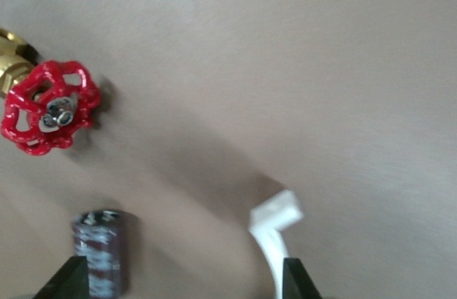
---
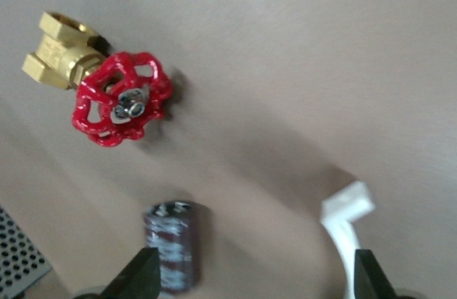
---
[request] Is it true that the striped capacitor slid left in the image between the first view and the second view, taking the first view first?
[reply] No
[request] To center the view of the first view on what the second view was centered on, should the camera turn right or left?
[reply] Left
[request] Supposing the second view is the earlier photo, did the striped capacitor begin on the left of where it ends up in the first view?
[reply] No
